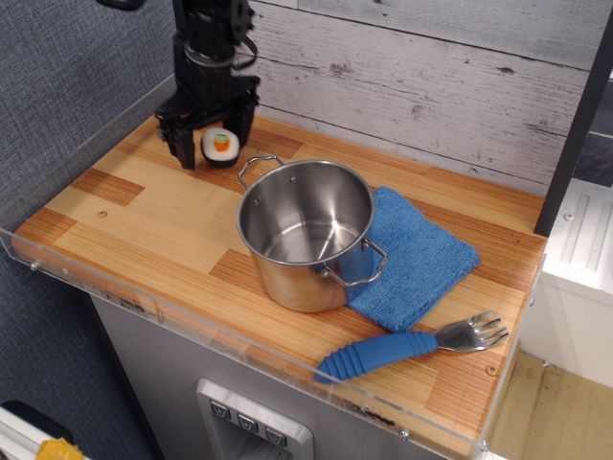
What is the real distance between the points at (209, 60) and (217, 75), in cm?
2.0
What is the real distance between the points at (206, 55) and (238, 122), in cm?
9.0
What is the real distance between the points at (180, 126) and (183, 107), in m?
0.02
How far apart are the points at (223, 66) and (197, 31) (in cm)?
3.2
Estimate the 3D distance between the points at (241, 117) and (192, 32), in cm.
10.0
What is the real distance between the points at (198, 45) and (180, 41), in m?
0.03
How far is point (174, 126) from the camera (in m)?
0.49
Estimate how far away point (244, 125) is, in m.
0.54
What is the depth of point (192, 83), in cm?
48.3
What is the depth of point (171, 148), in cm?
52.6
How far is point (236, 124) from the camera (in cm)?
54.0
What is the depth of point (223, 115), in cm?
52.1
